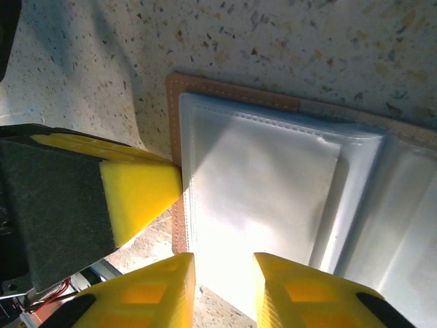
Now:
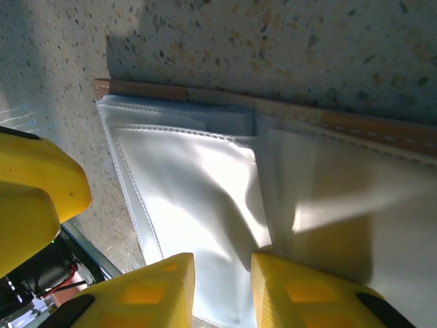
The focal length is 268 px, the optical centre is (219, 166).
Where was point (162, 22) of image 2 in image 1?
[263, 19]
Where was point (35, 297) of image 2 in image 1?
[23, 311]
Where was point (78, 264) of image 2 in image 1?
[73, 276]
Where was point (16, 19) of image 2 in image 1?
[47, 11]
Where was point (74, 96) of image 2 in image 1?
[112, 93]
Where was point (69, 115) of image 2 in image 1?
[100, 114]
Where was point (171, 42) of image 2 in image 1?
[271, 40]
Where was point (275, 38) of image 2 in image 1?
[414, 40]
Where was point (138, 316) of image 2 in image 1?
on the gripper
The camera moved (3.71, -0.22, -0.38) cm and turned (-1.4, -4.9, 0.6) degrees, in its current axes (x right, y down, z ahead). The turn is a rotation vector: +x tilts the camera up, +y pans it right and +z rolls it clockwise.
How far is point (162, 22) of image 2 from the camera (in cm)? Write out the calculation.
Match in image 1: (263, 19)
Lens distortion: small
Corrected for the turn = (263, 19) rotated by (1.4, 4.9, -0.6) degrees = (286, 7)
Parallax in x = 286 - 162 = 124 px
Pixels from centre = 286 - 219 = 67 px
Depth = (focal length * move right - pixels from centre * move ahead) / parallax = (268 * 3.71 - 67 * (-0.38)) / 124 = (994.28 - (-25.46)) / 124 = 1019.74 / 124 = 8.2 cm
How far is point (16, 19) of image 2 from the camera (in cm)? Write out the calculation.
Match in image 1: (47, 11)
Lens distortion: small
Corrected for the turn = (47, 11) rotated by (1.4, 4.9, -0.6) degrees = (74, 12)
Parallax in x = 74 - 16 = 58 px
Pixels from centre = 74 - 219 = -145 px
Depth = (focal length * move right - pixels from centre * move ahead) / parallax = (268 * 3.71 - (-145) * (-0.38)) / 58 = (994.28 - 55.1) / 58 = 939.18 / 58 = 16.2 cm
